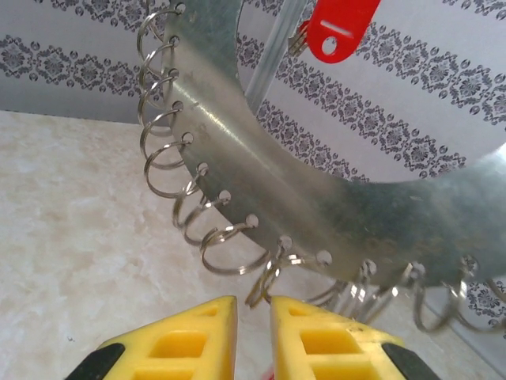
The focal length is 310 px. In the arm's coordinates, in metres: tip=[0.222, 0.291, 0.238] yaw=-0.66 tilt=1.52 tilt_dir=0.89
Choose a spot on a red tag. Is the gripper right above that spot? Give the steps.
Red tag: at (343, 20)
Spot straight below the gripper: (255, 311)
Gap right in the picture ≈ -0.001 m
Gap up in the picture ≈ 0.061 m
Picture right, in the arm's axes = (cos(yaw), sin(yaw)) = (cos(-0.66), sin(-0.66)) = (0.790, -0.613)
Picture up, in the arm's axes = (-sin(yaw), cos(yaw)) = (0.613, 0.790)
Move = gap right · picture right + gap up · picture up = -0.001 · (0.790, -0.613) + 0.061 · (0.613, 0.790) = (0.037, 0.049) m
New position = tip + move = (0.222, 0.291) + (0.037, 0.049) = (0.259, 0.340) m
Distance to move = √(0.037² + 0.049²) = 0.061 m
Lined up (within 0.02 m)? 0.061 ≥ 0.02, so no
